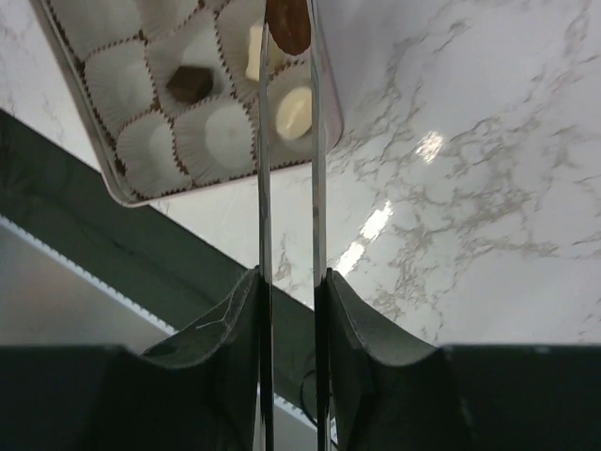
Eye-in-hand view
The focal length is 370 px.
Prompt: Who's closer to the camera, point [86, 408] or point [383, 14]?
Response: point [86, 408]

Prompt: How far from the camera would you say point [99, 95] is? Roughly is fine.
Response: about 28 centimeters

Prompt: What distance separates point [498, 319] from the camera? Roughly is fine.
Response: about 30 centimeters

